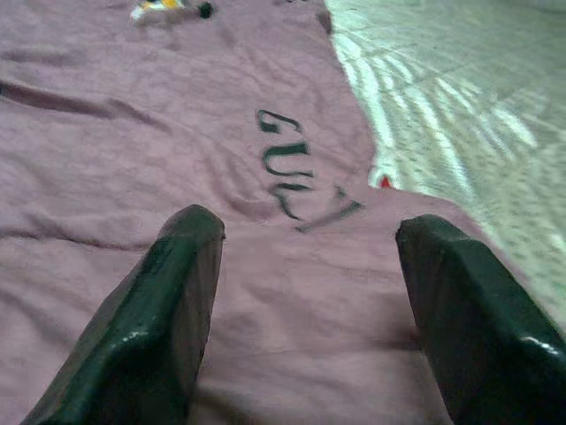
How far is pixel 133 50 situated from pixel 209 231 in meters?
0.38

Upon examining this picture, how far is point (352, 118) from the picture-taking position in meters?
0.35

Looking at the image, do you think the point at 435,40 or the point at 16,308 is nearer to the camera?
the point at 16,308

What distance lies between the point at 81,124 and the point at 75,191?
8.9 centimetres

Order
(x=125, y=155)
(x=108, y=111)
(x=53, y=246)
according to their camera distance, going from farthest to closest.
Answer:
1. (x=108, y=111)
2. (x=125, y=155)
3. (x=53, y=246)

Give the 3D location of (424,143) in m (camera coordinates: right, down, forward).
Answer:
(0.161, -0.073, 0.413)

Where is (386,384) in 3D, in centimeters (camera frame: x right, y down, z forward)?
(2.6, 4.5, 9.3)

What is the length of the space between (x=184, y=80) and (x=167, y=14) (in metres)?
0.20

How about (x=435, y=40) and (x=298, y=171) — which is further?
(x=435, y=40)

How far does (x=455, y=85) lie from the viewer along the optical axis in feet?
1.85

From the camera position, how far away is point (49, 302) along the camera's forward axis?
5.50 inches

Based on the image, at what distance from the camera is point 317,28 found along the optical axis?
54.8cm

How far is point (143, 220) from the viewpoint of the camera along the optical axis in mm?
199

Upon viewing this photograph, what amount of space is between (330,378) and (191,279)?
5.1 cm

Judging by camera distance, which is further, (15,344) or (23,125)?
(23,125)

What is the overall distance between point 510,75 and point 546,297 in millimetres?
527

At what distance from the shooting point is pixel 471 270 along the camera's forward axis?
6.7cm

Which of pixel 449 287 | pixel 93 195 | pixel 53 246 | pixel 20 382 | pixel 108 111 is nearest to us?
pixel 449 287

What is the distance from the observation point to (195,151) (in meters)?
0.28

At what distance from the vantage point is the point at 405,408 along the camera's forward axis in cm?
8.8

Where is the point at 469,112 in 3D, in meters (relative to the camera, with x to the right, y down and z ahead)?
(0.256, -0.130, 0.499)

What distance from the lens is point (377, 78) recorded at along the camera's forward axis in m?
0.52

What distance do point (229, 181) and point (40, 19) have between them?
0.36 m
